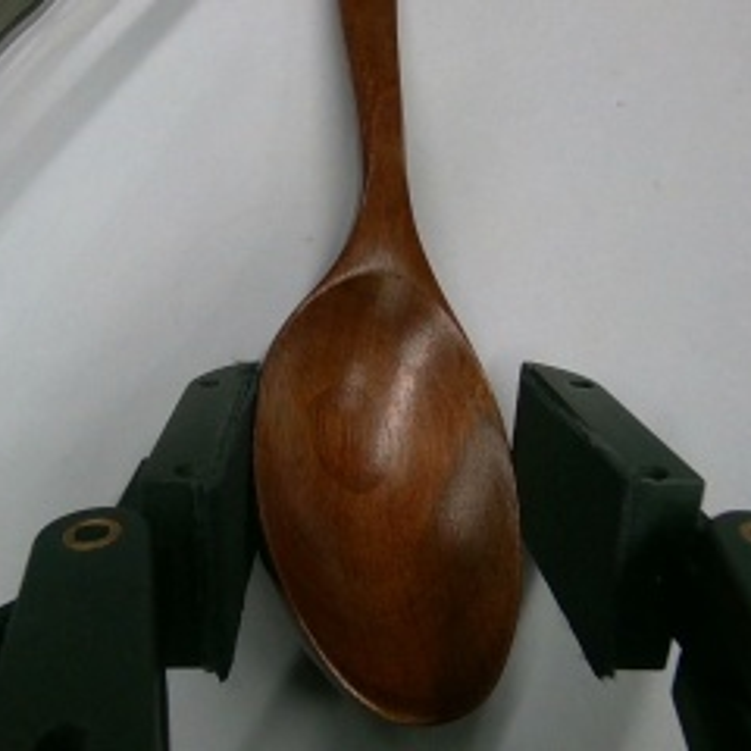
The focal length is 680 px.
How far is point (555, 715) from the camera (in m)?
0.097
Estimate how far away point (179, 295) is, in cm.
12.8
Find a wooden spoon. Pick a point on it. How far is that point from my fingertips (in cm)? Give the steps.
Where the fingertips would meet: pixel (386, 420), depth ~ 11.4 cm
Wooden spoon: pixel (386, 492), depth ~ 8.5 cm
Ahead = object depth - fingertip depth = 8.5 - 11.4 = -2.9 cm
Right of the fingertips ~ -0.2 cm
Down from the fingertips ~ 0.7 cm
Total distance = sqrt(ahead**2 + right**2 + down**2) = sqrt((-2.9)**2 + (-0.2)**2 + 0.7**2) = 3.0 cm
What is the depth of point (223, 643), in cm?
7.4
